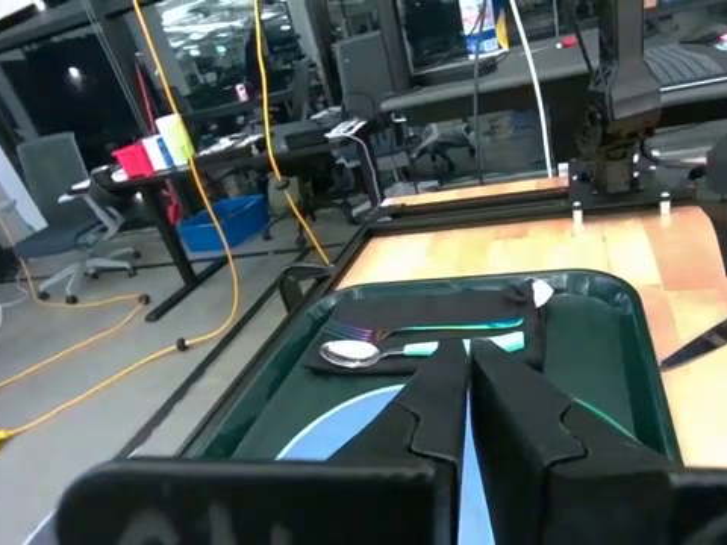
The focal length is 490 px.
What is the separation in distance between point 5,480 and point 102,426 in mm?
346

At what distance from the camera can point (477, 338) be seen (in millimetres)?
466

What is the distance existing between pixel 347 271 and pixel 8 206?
4.33 metres

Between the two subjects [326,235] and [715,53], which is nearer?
[715,53]

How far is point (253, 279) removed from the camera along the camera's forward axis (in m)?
2.98

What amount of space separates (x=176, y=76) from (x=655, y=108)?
3.96 meters

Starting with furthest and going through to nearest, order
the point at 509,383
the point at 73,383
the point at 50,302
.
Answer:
the point at 50,302 > the point at 73,383 > the point at 509,383

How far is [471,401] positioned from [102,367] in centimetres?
280.9

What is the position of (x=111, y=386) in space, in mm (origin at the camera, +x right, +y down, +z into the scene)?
(-1152, 527, 2342)

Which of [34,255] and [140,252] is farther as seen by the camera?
[140,252]

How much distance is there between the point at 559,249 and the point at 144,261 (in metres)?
3.73

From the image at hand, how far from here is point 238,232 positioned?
3.52m

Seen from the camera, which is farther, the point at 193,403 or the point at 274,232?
the point at 274,232

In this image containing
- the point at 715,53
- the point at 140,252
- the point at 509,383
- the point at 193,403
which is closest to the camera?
the point at 509,383

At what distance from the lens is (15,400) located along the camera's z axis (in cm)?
247.1

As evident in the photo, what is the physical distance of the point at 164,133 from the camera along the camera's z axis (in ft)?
7.56

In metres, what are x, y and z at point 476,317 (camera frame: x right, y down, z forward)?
(0.116, 0.046, 0.494)

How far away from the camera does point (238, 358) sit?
2232 mm

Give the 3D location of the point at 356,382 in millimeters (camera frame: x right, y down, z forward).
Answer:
(-5, 104, 467)

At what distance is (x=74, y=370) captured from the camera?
8.461 ft

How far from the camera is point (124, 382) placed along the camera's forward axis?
7.660 ft

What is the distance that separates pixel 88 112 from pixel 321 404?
439.7cm

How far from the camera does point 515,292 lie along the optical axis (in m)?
0.50
